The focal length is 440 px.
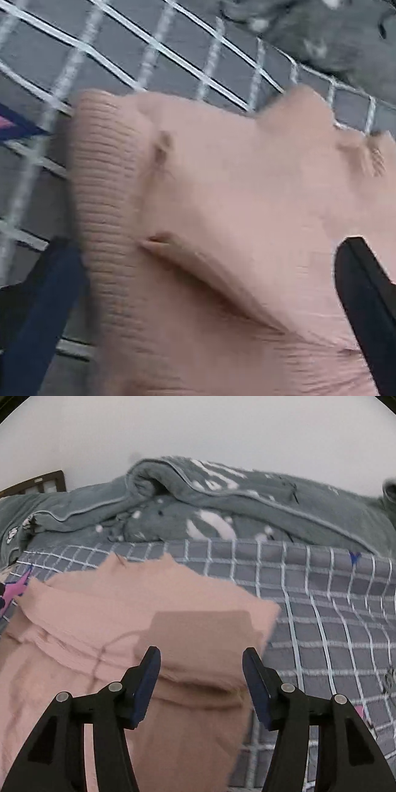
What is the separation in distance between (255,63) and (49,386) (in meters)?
0.268

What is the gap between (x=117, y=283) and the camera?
148 millimetres

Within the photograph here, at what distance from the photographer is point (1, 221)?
0.518 feet

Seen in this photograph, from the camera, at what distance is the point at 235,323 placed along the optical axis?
0.157 m

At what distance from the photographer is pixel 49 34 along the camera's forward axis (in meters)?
0.215

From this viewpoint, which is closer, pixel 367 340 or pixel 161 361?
pixel 367 340

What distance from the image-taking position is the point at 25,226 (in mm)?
163

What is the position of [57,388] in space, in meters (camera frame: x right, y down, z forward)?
(-0.046, 0.064, 0.132)

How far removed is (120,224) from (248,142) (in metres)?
0.129

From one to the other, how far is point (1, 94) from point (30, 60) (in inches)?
1.13

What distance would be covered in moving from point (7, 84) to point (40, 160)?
0.043m

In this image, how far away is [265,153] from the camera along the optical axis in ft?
0.874

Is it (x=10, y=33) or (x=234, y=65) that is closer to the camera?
(x=10, y=33)

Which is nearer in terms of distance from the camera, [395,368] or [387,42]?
[395,368]

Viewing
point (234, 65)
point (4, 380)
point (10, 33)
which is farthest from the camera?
point (234, 65)

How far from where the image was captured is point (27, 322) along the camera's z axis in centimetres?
8.2

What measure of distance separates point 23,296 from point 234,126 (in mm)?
201

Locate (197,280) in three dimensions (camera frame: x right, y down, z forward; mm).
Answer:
(0, 30, 156)

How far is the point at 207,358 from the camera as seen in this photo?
14.4 centimetres

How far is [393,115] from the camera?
1.248ft

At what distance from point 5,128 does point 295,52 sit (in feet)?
0.876

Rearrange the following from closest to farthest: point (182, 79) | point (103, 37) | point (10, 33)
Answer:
point (10, 33) → point (103, 37) → point (182, 79)

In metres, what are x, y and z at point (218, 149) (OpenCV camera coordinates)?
(0.011, -0.026, 0.240)
